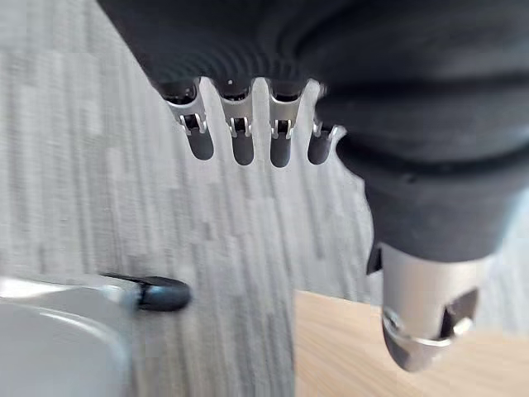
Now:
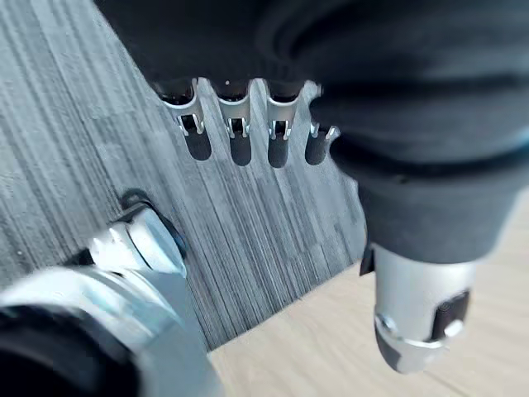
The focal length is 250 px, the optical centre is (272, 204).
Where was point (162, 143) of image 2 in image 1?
[187, 281]
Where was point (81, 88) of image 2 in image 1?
[127, 230]
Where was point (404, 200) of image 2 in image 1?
on the gripper
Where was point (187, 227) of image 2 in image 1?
[193, 373]
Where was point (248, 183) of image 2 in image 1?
[261, 321]
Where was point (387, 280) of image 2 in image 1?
on the gripper
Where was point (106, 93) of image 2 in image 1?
[148, 233]
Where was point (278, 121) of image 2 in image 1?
on the gripper
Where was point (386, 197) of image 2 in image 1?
on the gripper
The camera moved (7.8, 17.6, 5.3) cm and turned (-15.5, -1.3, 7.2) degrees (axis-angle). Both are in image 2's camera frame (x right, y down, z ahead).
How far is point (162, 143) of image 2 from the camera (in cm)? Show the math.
Same point in image 1: (187, 281)
Lens distortion: small
Without the rotation = (187, 281) rotated by (15.5, 1.3, -7.2) degrees = (203, 220)
Shift in y = 220 − 143 = 77 px
Pixels from centre = 220 − 204 = 16 px
Depth = (focal length × move down − pixels from centre × move ahead) / shift = (250 × 17.6 − 16 × 5.3) / 77 = (4400 − 84.8) / 77 = 4315.2 / 77 = 56.0 cm
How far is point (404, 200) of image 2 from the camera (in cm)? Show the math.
Same point in image 1: it moves with the camera, so can't triangulate
Depth by eye ≈ 4.4 cm
